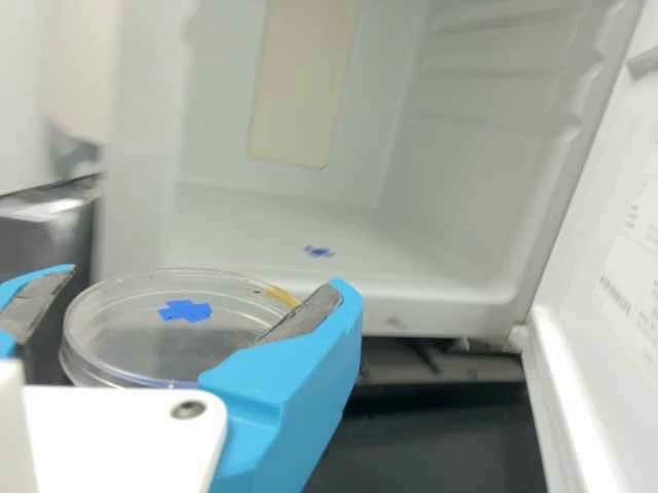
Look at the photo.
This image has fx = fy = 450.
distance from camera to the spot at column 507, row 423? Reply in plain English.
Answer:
Judging by eye, the spot at column 507, row 423 is 0.325 meters from the camera.
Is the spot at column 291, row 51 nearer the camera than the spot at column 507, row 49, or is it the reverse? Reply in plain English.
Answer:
Weighing the spot at column 291, row 51 against the spot at column 507, row 49 for camera distance, the nearer is the spot at column 507, row 49.
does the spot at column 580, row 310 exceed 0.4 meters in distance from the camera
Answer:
no
